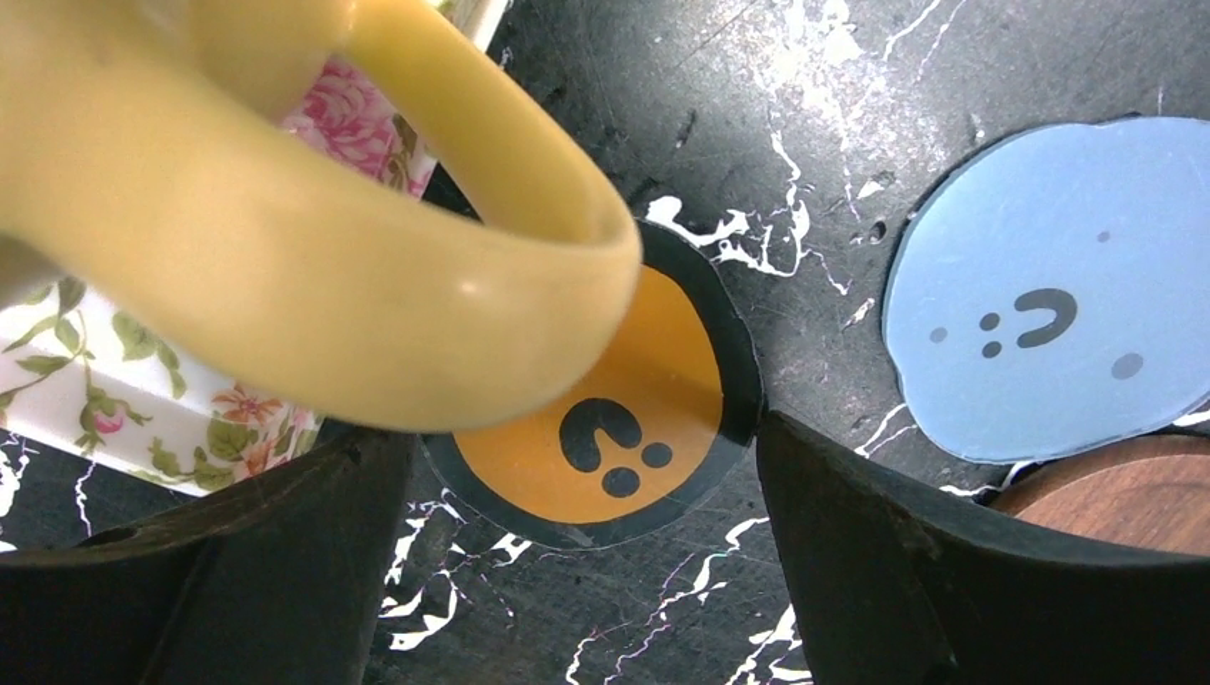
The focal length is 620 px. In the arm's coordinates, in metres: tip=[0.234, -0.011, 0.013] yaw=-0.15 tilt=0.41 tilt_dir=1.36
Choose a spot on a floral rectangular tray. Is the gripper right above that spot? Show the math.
Floral rectangular tray: at (107, 393)
Where the gripper would land: (584, 421)
Offset right in the image: about -0.109 m
Offset up in the image: about 0.011 m
Image right, in the arm's axes = (cos(yaw), sin(yaw)) = (cos(-0.15), sin(-0.15)) = (0.989, -0.149)
Image up, in the arm's axes = (-sin(yaw), cos(yaw)) = (0.149, 0.989)
Move = offset right * image right + offset up * image up = -0.109 * (0.989, -0.149) + 0.011 * (0.149, 0.989) = (-0.106, 0.027) m
Goal = tip + move = (0.234, -0.011) + (-0.106, 0.027) = (0.128, 0.016) m
Length of the move = sqrt((-0.106)^2 + 0.027^2) = 0.109 m
Lined up (within 0.02 m)? 0.109 >= 0.02, so no
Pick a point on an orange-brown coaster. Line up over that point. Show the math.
Orange-brown coaster: at (585, 474)
Where the gripper would land: (584, 421)
Offset right in the image: about 0.000 m
Offset up in the image: about -0.015 m
Image right, in the arm's axes = (cos(yaw), sin(yaw)) = (cos(-0.15), sin(-0.15)) = (0.989, -0.149)
Image up, in the arm's axes = (-sin(yaw), cos(yaw)) = (0.149, 0.989)
Move = offset right * image right + offset up * image up = 0.000 * (0.989, -0.149) + (-0.015) * (0.149, 0.989) = (-0.002, -0.015) m
Goal = tip + move = (0.234, -0.011) + (-0.002, -0.015) = (0.232, -0.026) m
Length of the move = sqrt((-0.002)^2 + (-0.015)^2) = 0.015 m
Lined up before moving (within 0.02 m)? 0.015 < 0.02, so yes
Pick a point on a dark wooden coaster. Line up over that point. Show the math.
Dark wooden coaster: at (1123, 495)
Where the gripper would land: (584, 421)
Offset right in the image: about 0.136 m
Offset up in the image: about -0.019 m
Image right, in the arm's axes = (cos(yaw), sin(yaw)) = (cos(-0.15), sin(-0.15)) = (0.989, -0.149)
Image up, in the arm's axes = (-sin(yaw), cos(yaw)) = (0.149, 0.989)
Move = offset right * image right + offset up * image up = 0.136 * (0.989, -0.149) + (-0.019) * (0.149, 0.989) = (0.132, -0.039) m
Goal = tip + move = (0.234, -0.011) + (0.132, -0.039) = (0.366, -0.050) m
Length of the move = sqrt(0.132^2 + (-0.039)^2) = 0.138 m
Lined up before moving (within 0.02 m)? 0.138 >= 0.02, so no
